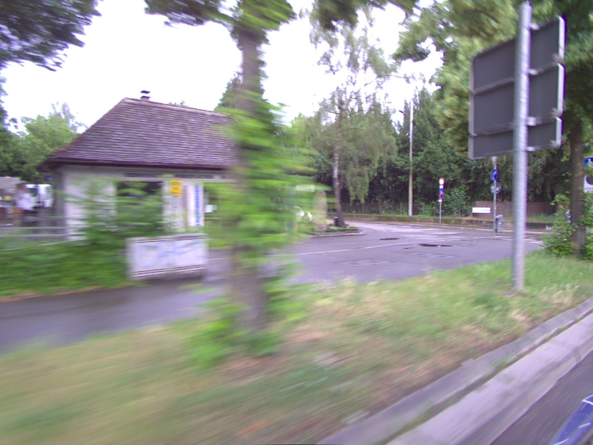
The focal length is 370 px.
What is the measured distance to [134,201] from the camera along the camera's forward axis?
6937mm

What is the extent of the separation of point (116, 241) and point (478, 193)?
31.4 meters

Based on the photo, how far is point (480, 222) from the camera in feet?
96.2

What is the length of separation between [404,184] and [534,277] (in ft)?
105

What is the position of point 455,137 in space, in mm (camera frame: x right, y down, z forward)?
(5171, -2649, 11910)

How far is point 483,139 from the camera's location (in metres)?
6.97

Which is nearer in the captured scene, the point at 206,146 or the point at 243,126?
the point at 243,126

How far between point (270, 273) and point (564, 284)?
5291 mm

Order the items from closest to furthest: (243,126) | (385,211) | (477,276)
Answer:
(243,126)
(477,276)
(385,211)

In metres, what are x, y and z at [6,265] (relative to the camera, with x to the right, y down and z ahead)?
(-4.44, 0.63, 5.69)

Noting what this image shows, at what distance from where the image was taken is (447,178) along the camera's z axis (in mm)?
31183

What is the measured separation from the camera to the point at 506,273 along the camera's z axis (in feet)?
24.0

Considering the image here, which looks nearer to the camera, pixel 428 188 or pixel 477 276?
pixel 477 276

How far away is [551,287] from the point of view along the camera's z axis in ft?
20.5

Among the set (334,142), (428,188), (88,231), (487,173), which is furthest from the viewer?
(428,188)

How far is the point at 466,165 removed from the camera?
30.8 meters

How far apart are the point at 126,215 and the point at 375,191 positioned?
3670 cm

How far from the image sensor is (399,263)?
31.1 feet

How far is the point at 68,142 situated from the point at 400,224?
23.7 metres

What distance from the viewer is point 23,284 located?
18.5ft

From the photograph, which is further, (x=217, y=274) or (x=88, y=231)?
(x=217, y=274)

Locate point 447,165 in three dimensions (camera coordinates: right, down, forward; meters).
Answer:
(12.74, -4.65, 30.91)

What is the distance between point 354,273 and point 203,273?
128 inches
